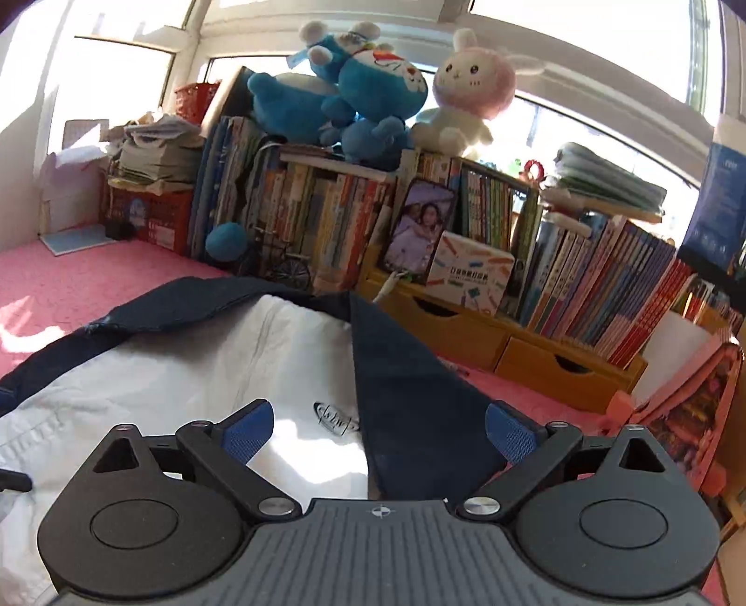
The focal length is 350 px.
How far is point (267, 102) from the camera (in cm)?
50.1
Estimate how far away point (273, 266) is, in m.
0.613
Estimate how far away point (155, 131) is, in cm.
52.7
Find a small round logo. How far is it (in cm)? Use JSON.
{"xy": [335, 417], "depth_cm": 27.7}
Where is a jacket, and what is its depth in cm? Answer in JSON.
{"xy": [186, 373], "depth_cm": 33.1}
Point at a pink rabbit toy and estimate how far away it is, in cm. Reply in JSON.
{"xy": [466, 93], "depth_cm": 48.5}
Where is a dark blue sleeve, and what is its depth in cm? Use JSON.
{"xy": [410, 401], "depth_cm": 29.1}
